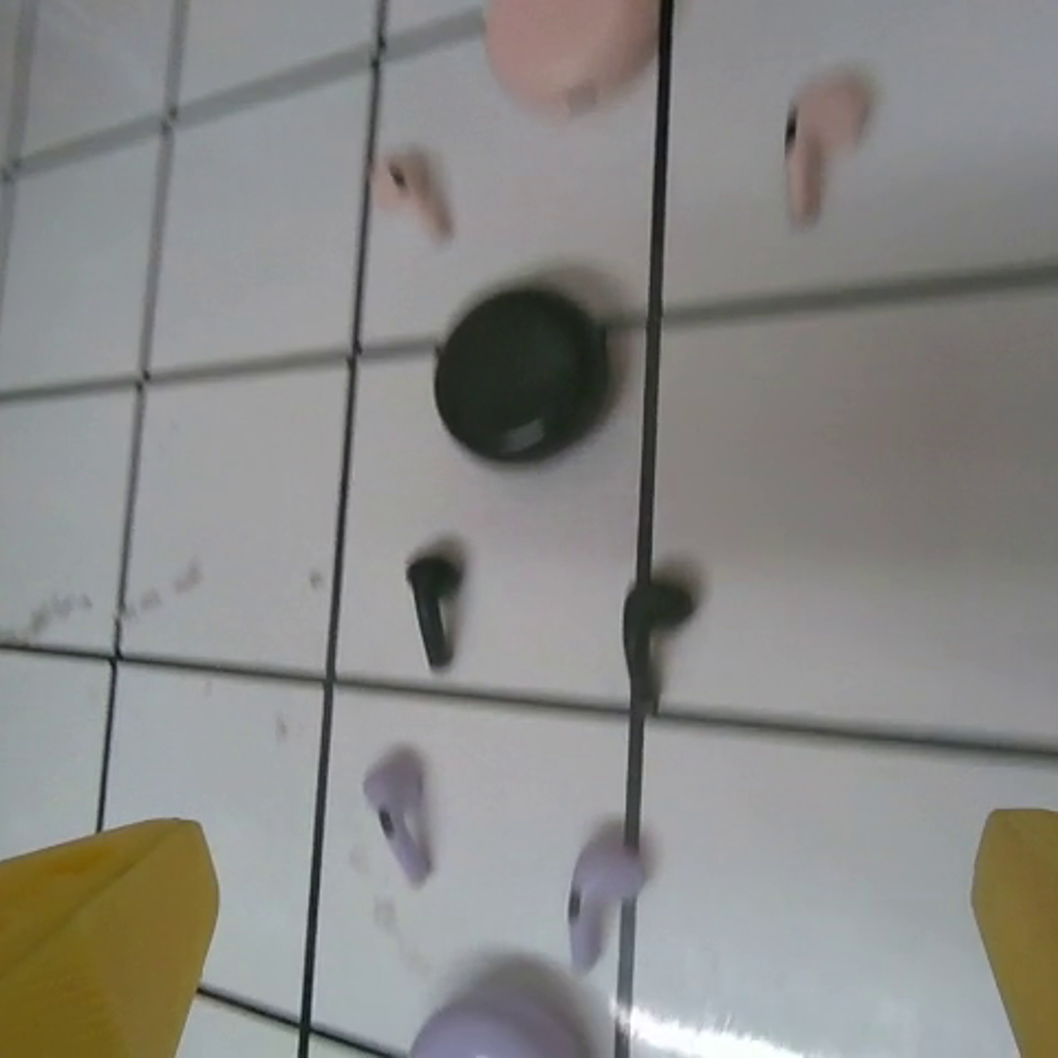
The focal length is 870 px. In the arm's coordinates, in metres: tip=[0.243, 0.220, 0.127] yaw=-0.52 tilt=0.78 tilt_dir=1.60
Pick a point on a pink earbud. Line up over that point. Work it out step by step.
Pink earbud: at (829, 109)
Where the gripper would land: (828, 768)
Error right in the image ≈ 0.014 m
Error up in the image ≈ 0.151 m
Image right, in the arm's axes = (cos(yaw), sin(yaw)) = (cos(-0.52), sin(-0.52)) = (0.868, -0.497)
Image up, in the arm's axes = (-sin(yaw), cos(yaw)) = (0.497, 0.868)
Move = error right * image right + error up * image up = 0.014 * (0.868, -0.497) + 0.151 * (0.497, 0.868) = (0.087, 0.124) m
Goal = tip + move = (0.243, 0.220) + (0.087, 0.124) = (0.330, 0.344) m
Distance to move = sqrt(0.087^2 + 0.124^2) = 0.151 m
Lined up before the move (within 0.02 m)? 0.151 >= 0.02, so no
